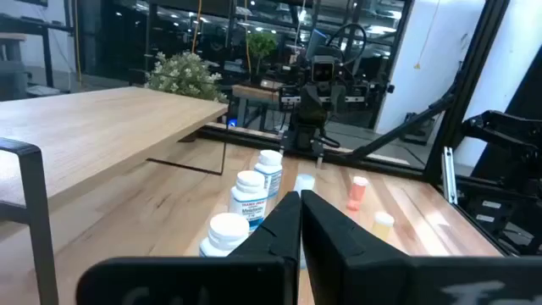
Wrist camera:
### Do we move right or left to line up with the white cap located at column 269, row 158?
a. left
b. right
a

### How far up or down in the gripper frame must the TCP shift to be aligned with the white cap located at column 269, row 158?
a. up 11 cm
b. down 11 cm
b

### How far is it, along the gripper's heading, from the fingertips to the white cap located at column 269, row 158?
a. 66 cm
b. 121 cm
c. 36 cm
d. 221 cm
c

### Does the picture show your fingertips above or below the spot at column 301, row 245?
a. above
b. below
a

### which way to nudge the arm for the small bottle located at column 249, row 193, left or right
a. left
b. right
a

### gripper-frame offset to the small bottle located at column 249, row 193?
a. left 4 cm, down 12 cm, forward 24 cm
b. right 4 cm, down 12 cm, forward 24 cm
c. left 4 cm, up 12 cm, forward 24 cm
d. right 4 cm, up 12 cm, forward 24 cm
a

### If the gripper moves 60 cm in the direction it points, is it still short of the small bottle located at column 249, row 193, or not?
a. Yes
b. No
b

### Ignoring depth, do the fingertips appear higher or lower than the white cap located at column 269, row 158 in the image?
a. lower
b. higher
a

